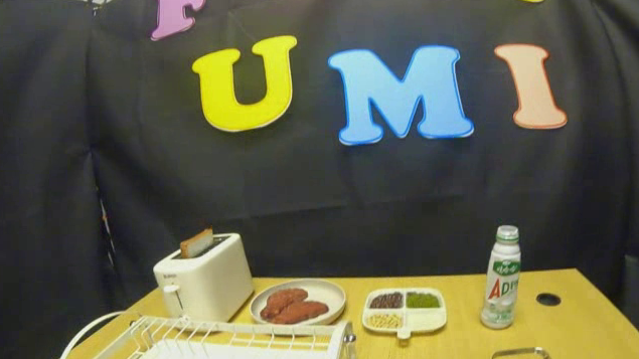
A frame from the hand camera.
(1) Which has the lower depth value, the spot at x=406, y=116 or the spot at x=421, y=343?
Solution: spot at x=421, y=343
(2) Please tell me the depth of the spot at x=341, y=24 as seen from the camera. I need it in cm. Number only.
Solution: 87.7
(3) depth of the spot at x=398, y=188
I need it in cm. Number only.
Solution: 85.7
